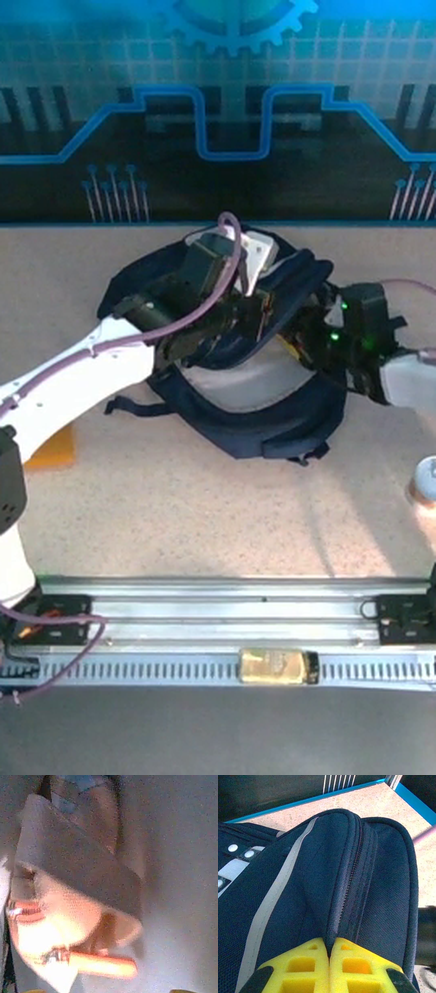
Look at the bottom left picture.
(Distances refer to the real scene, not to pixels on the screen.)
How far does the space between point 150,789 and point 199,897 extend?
0.170ft

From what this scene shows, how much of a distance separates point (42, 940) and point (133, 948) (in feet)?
0.138

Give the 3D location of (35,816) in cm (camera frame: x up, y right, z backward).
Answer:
(2.1, -2.3, -9.4)

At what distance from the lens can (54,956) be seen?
0.130 meters

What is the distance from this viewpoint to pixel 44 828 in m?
0.095

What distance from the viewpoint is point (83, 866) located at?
104mm

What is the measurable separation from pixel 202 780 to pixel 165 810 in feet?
0.064

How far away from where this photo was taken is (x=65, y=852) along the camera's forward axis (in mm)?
99

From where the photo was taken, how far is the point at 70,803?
125 mm

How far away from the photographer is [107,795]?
0.433 feet

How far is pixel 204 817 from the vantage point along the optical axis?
4.21 inches

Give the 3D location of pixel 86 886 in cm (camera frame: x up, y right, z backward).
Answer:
(-0.1, -0.8, -10.3)

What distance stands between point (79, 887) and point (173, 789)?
0.179 feet

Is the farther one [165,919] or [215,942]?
[165,919]

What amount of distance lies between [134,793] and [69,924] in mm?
66

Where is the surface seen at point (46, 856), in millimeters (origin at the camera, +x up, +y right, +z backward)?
(8, -19, -93)

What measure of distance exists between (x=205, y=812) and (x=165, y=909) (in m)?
0.041

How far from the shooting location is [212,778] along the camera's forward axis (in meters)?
0.104

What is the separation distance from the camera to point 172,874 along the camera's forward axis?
0.120m
